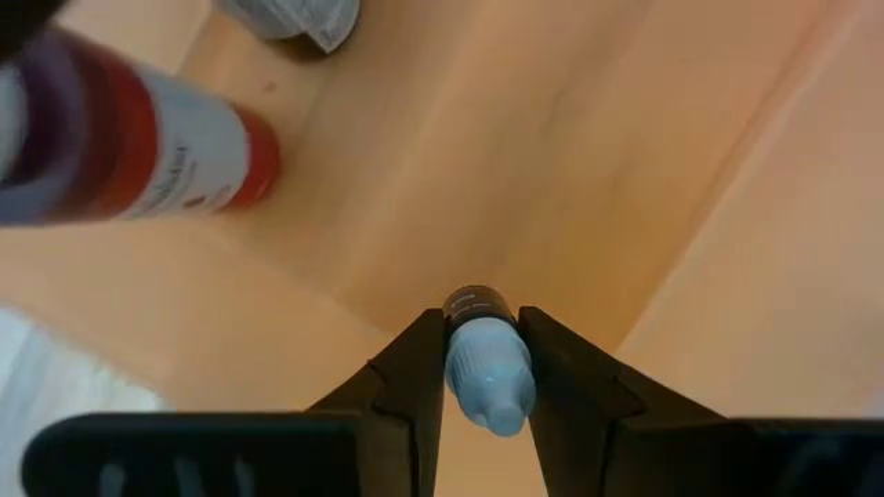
At its longest, the white cap at <489, 374> measures roughly 2.3 cm.
The white cap at <489, 374> is approximately 1.6 cm in width.
Going straight from the bottle at <127, 147> to the white cap at <489, 374> covers 7.5 cm.
The image puts the bottle at <127, 147> at a depth of 7.7 cm.
